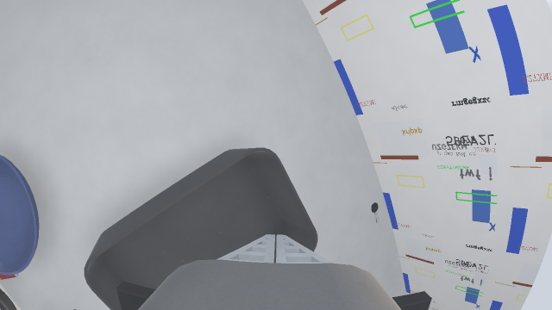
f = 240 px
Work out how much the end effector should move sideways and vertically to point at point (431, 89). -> 28.1 centimeters right; 16.7 centimeters up
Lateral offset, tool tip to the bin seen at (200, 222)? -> 9.5 centimeters left
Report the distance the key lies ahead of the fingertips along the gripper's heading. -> 32.9 centimeters
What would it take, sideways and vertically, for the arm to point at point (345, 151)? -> 11.8 centimeters right; 5.2 centimeters up
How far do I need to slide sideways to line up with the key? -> 19.7 centimeters right
